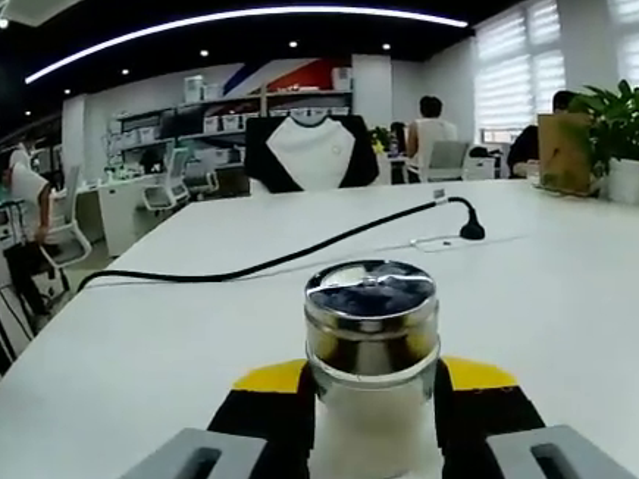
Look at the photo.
How far apart are the surface at (360, 318) and the smooth white table @ (604, 304) in real space, point to point? I need it in millimetres. Tell me briefly.
The straight-line distance between the surface at (360, 318) and the smooth white table @ (604, 304) is 259 mm.
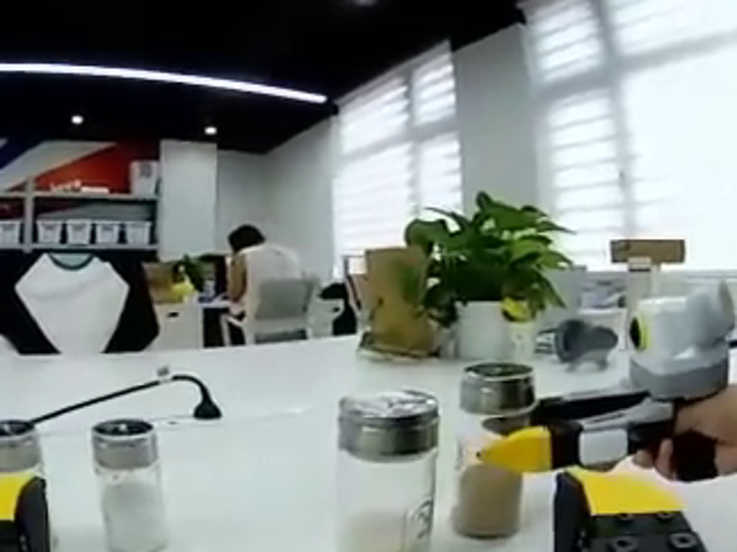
How far apart are the potted plant @ (489, 279) and the surface at (211, 345) in real space, point to point? I need it in millimetres. Tell me briefly.
The straight-line distance between the potted plant @ (489, 279) and the surface at (211, 345) is 2360 mm.
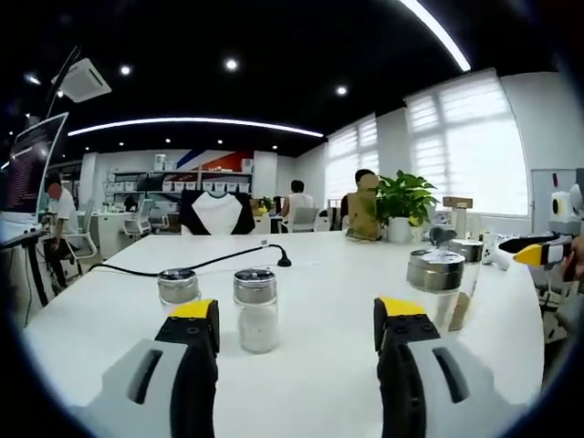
How far apart are the white table @ (320, 283) and the short metal-capped jar @ (178, 286) in real space, point to point? I need it in millimetres. Tell me briefly.
The straight-line distance between the white table @ (320, 283) and the short metal-capped jar @ (178, 286) is 299 mm.
